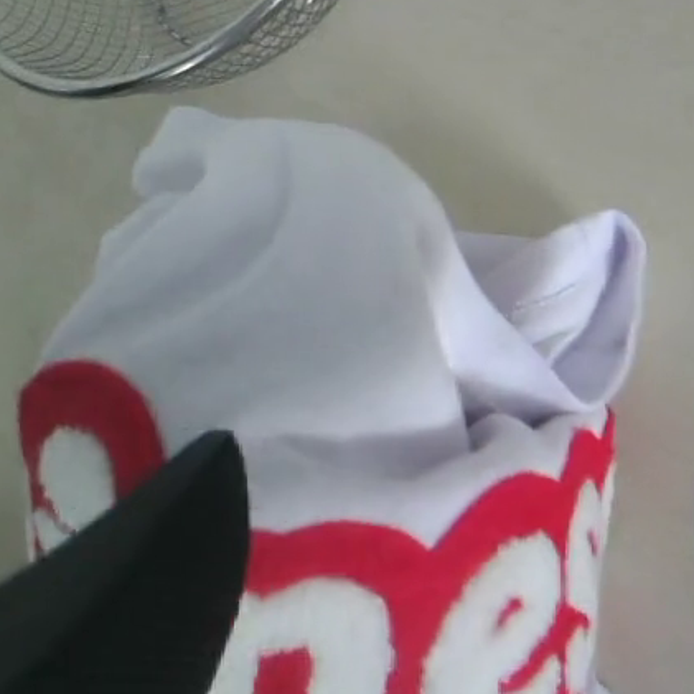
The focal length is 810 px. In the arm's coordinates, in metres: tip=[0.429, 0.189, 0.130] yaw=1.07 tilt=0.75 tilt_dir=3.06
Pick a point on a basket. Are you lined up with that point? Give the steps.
Basket: pixel (157, 4)
Spot straight below the gripper: (628, 515)
Error right in the picture ≈ -0.206 m
Error up in the picture ≈ 0.227 m
Picture right, in the arm's axes = (cos(yaw), sin(yaw)) = (cos(1.07), sin(1.07)) = (0.480, 0.877)
Picture up, in the arm's axes = (-sin(yaw), cos(yaw)) = (-0.877, 0.480)
Move = error right × picture right + error up × picture up = -0.206 × (0.480, 0.877) + 0.227 × (-0.877, 0.480) = (-0.298, -0.072) m
Target = tip + move = (0.429, 0.189) + (-0.298, -0.072) = (0.131, 0.117) m
Distance to move = √((-0.298)² + (-0.072)²) = 0.307 m
Lined up (within 0.02 m)? 0.307 ≥ 0.02, so no
